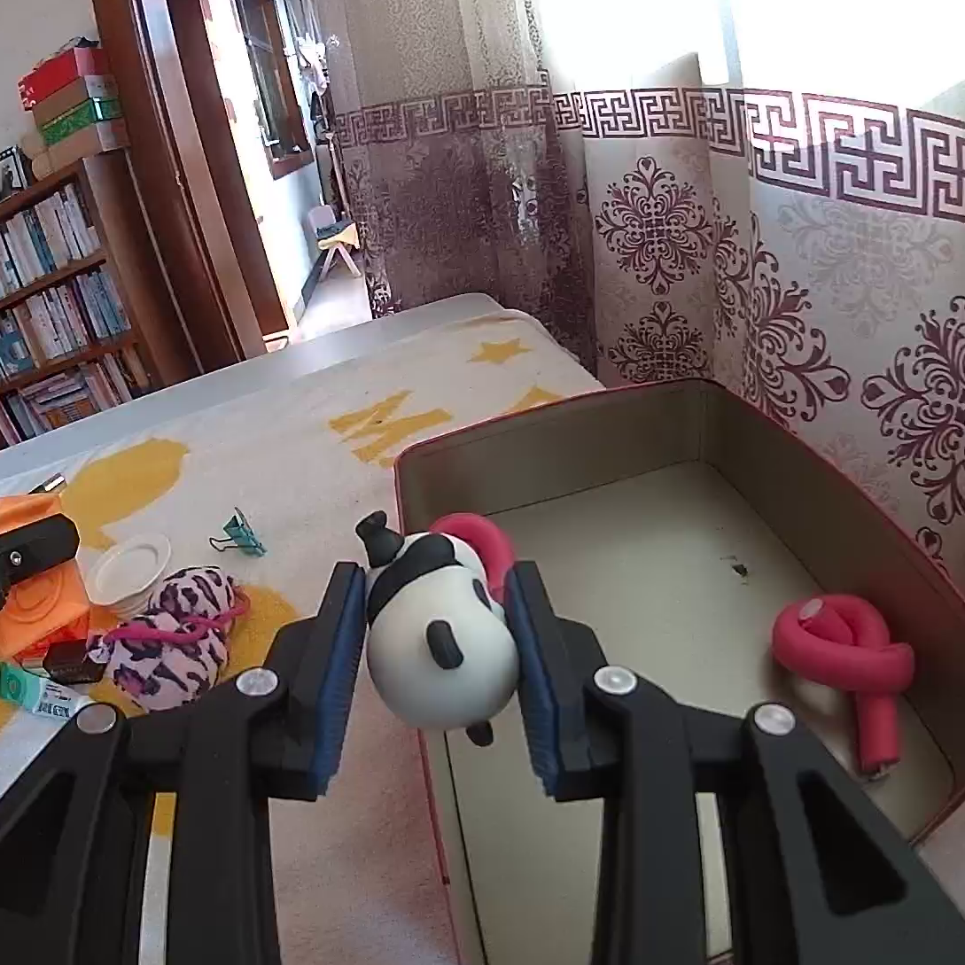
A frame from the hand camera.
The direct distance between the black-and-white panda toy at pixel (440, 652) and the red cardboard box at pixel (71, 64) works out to 1.60 meters.
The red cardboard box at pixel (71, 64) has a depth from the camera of 0.92 meters.
